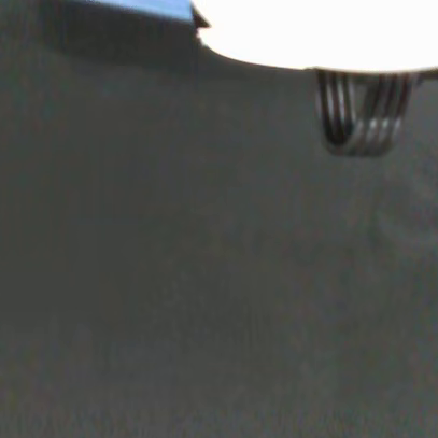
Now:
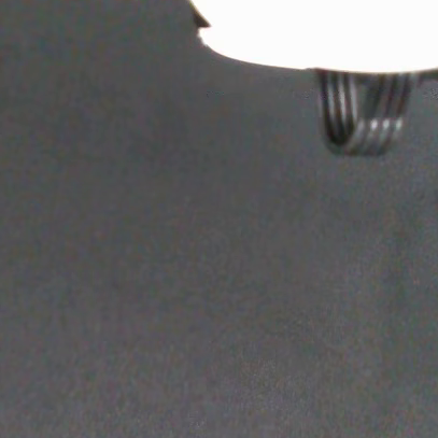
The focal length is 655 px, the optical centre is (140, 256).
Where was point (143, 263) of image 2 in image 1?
[129, 305]
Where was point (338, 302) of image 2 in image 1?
[297, 331]
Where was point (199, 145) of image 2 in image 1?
[171, 205]
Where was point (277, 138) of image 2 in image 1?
[234, 196]
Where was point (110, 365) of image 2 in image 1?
[105, 395]
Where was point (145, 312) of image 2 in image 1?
[133, 348]
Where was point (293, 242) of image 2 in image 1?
[254, 282]
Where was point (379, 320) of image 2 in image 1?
[333, 344]
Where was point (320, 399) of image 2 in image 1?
[288, 416]
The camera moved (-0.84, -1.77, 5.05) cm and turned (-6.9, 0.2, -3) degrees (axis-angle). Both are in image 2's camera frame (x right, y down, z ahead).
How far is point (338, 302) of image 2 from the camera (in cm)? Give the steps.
Match in image 1: (297, 331)
Lens distortion: small
Corrected for the turn = (297, 331) rotated by (6.9, -0.2, 3) degrees = (291, 260)
Shift in x = 291 − 338 = -47 px
Pixels from centre = 291 − 140 = 151 px
Depth = (focal length × move right − pixels from centre × move ahead) ÷ shift = (655 × (-0.84) − 151 × 5.05) ÷ (-47) = (-550.2 − 762.55) ÷ (-47) = -1312.75 ÷ (-47) = 27.9 cm
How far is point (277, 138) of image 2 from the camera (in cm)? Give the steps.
Match in image 1: (234, 196)
Lens distortion: small
Corrected for the turn = (234, 196) rotated by (6.9, -0.2, 3) degrees = (239, 120)
Shift in x = 239 − 277 = -38 px
Pixels from centre = 239 − 140 = 99 px
Depth = (focal length × move right − pixels from centre × move ahead) ÷ shift = (655 × (-0.84) − 99 × 5.05) ÷ (-38) = (-550.2 − 499.95) ÷ (-38) = -1050.15 ÷ (-38) = 27.6 cm
